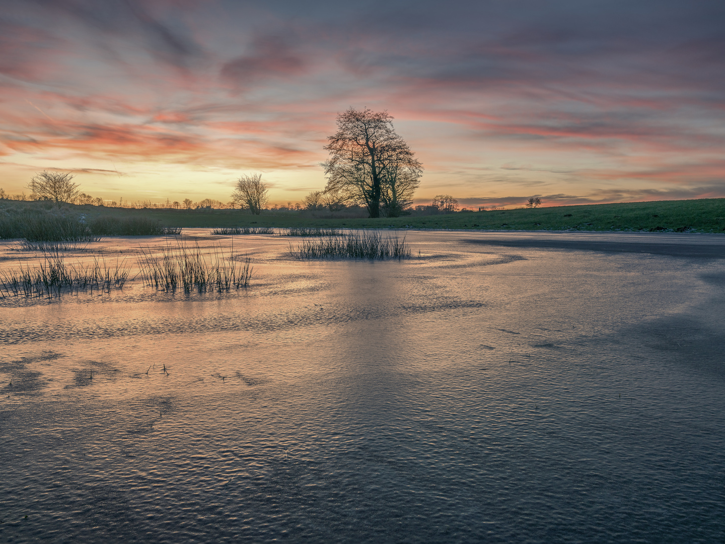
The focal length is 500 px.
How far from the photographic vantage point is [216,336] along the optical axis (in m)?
4.89

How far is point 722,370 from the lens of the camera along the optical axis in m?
3.72

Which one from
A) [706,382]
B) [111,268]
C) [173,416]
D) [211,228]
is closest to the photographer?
[173,416]

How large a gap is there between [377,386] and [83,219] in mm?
39398

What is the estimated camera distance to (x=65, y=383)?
3464mm

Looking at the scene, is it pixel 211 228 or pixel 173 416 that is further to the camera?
pixel 211 228

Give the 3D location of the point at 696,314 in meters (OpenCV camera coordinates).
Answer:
(3.92, 0.49, 5.87)

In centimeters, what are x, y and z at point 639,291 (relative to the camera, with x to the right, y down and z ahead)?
(417, 30, 753)

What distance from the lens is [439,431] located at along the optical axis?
2613 mm

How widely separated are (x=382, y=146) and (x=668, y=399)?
4248cm

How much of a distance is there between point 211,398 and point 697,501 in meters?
2.55

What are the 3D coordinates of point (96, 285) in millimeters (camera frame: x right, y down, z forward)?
(-4559, 229, 8525)

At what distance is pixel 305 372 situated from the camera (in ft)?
12.1

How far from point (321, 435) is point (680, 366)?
2.90 meters

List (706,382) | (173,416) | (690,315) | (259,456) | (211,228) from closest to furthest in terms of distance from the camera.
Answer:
(259,456), (173,416), (706,382), (690,315), (211,228)

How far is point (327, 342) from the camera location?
4612 millimetres

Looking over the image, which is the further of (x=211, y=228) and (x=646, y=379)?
(x=211, y=228)

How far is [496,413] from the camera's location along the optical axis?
9.41ft

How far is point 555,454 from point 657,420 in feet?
2.77

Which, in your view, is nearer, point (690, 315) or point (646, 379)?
point (646, 379)

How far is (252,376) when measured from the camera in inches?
141

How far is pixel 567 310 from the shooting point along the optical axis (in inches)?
241

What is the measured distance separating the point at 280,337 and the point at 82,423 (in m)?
2.20
